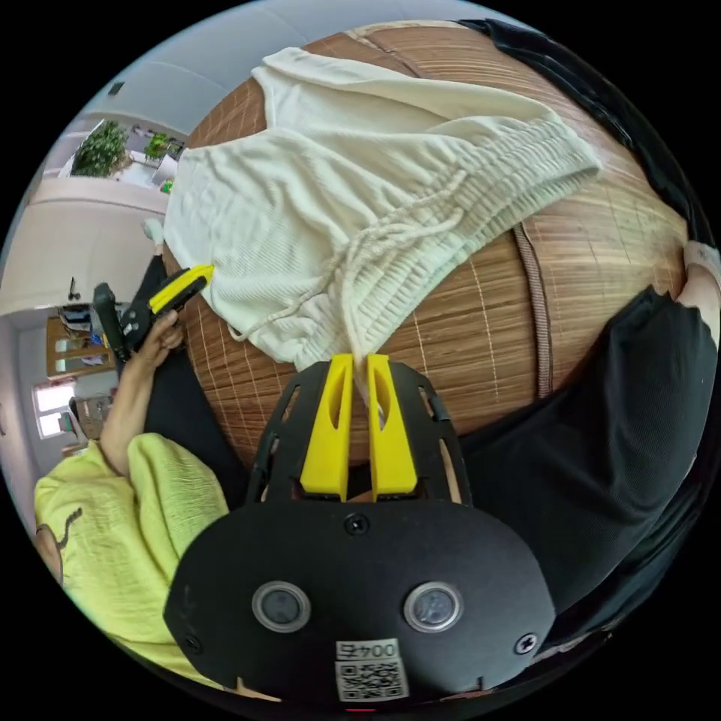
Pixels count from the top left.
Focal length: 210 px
Operator: Checking: how far is the point at (464,532) from my camera right now? Use centimetres. Just the number.
Robot: 4.1
Operator: Checking: how far is the point at (509,266) from my camera right now? Use centimetres. Just the number.
Robot: 14.7
Operator: Checking: how far is the point at (433,472) from my camera right now? Use centimetres. Just the number.
Robot: 6.3
Operator: Checking: how far is the point at (300,535) from my camera right now? Use centimetres. Just the number.
Robot: 4.2
